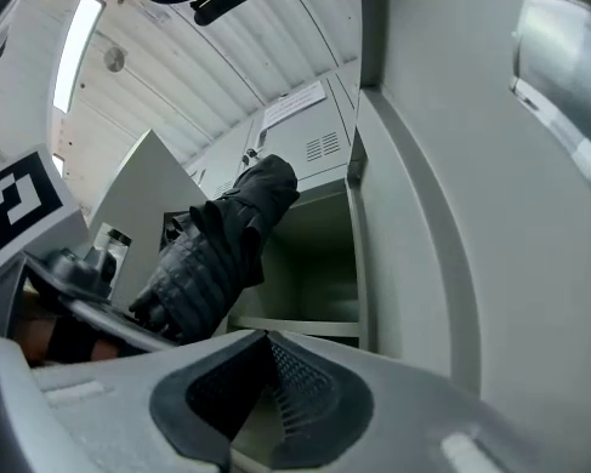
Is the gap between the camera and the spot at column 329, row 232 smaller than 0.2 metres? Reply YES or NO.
NO
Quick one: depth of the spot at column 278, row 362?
roughly 0.09 metres
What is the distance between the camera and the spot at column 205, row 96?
roughly 1.33 metres
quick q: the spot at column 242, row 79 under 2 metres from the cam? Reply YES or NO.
YES
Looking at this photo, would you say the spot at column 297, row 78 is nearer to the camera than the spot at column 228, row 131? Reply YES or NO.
YES
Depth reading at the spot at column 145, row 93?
roughly 1.14 metres
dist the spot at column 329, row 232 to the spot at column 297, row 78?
roughly 1.52 metres
